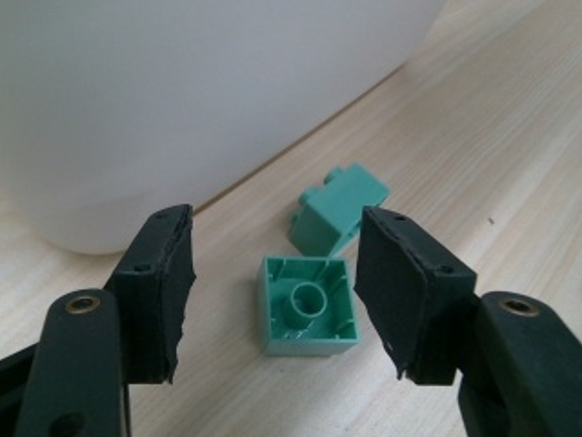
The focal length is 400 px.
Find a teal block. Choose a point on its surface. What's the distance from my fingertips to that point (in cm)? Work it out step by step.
Where the fingertips would meet: pixel (279, 241), depth ≈ 11.2 cm
Teal block: pixel (306, 304), depth ≈ 14.7 cm
Ahead = object depth − fingertip depth = 14.7 − 11.2 = 3.5 cm
Right of the fingertips ≈ 1.3 cm
Down from the fingertips ≈ 2.6 cm
Distance = √(ahead² + right² + down²) = √(3.5² + 1.3² + 2.6²) = 4.5 cm
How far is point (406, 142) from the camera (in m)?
0.215
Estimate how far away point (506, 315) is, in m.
0.065
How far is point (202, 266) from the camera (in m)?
0.164
